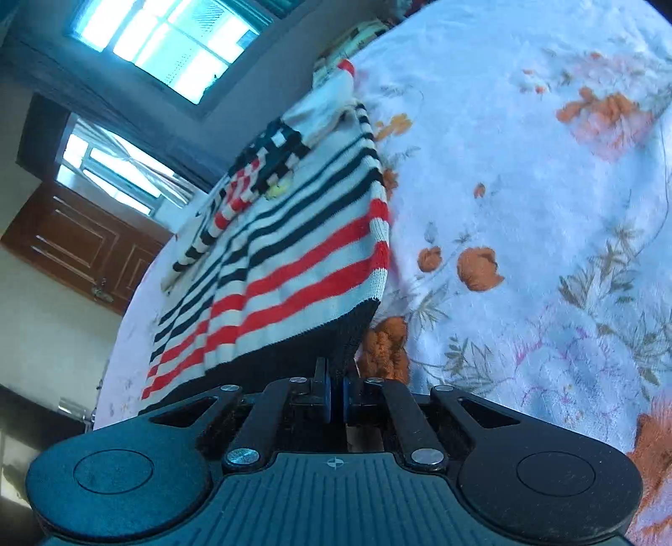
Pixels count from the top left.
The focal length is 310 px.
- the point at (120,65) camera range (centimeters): 127
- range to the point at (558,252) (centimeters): 13
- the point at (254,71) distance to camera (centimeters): 152
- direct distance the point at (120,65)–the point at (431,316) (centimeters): 238
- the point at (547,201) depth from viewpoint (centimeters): 14
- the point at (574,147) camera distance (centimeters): 14
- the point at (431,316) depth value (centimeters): 17
